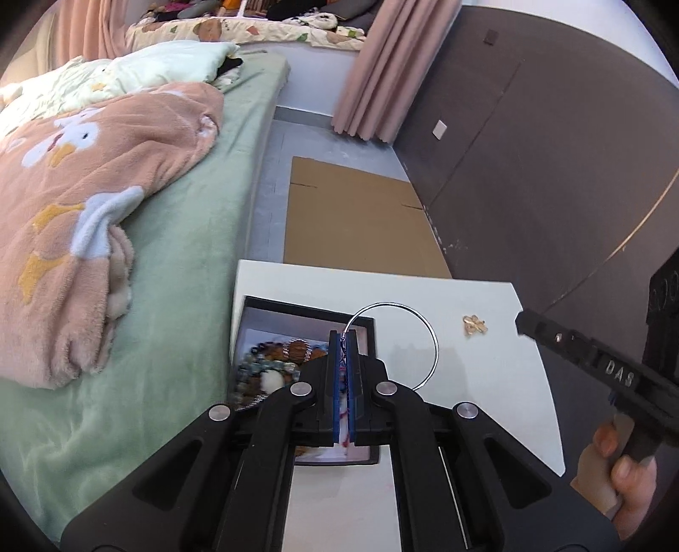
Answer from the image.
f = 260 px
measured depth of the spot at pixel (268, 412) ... 0.06 metres.
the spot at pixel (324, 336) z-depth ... 0.23 metres.
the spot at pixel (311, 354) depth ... 0.20 metres.
